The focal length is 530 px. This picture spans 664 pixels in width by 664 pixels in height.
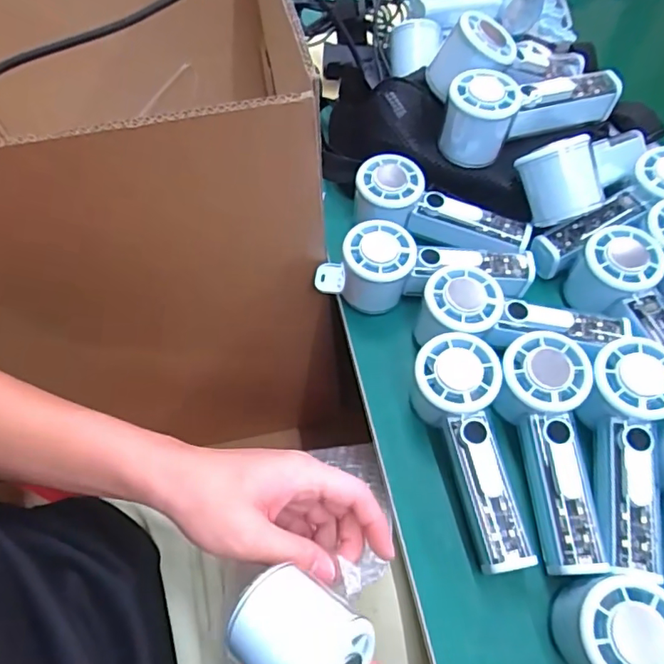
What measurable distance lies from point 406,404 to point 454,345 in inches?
2.84

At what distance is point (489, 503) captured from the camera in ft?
1.115

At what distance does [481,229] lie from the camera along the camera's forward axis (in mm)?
452

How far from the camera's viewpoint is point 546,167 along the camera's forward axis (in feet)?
1.358

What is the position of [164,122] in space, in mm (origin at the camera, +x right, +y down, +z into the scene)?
(-102, -129, 328)

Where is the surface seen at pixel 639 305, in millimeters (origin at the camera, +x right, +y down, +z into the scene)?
(230, -19, 400)

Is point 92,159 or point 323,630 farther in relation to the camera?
point 92,159

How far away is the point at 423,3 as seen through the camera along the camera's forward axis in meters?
0.578

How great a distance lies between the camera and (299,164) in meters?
0.355

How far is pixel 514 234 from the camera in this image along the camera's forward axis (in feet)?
1.471

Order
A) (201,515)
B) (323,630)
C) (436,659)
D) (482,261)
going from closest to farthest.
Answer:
(323,630) < (201,515) < (436,659) < (482,261)

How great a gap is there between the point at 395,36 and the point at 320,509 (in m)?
0.477

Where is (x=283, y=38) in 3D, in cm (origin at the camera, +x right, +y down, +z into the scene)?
(-5.8, -35.4, 64.4)

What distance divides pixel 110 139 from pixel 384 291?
230 millimetres

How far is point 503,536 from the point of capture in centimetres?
33.2

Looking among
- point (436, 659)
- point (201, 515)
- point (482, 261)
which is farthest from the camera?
point (482, 261)

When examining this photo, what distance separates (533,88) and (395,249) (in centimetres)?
18.8

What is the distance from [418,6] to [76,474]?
1.849 ft

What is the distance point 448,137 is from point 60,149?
31.1 cm

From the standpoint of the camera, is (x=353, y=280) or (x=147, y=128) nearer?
(x=147, y=128)

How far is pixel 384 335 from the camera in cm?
44.8

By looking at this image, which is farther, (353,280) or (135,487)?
(353,280)

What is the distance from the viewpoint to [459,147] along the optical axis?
48.0 centimetres
